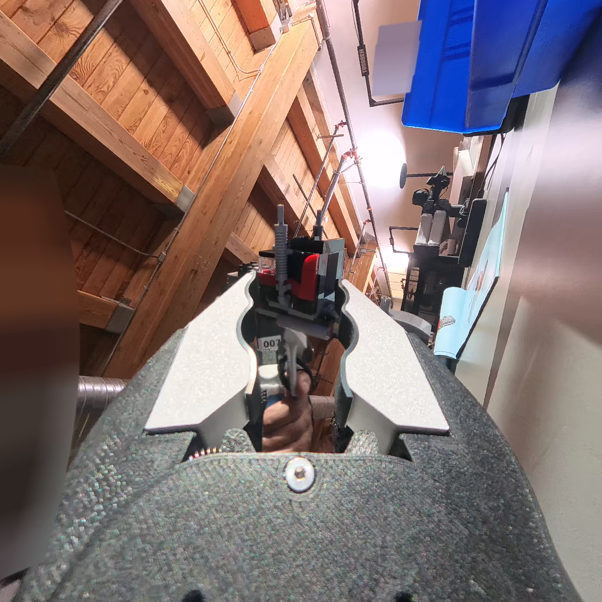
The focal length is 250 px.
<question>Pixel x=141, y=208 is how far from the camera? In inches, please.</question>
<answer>93.0 in from the camera.</answer>
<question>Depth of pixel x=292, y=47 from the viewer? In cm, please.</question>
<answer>280.2 cm.</answer>
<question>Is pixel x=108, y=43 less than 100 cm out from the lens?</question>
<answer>nope</answer>
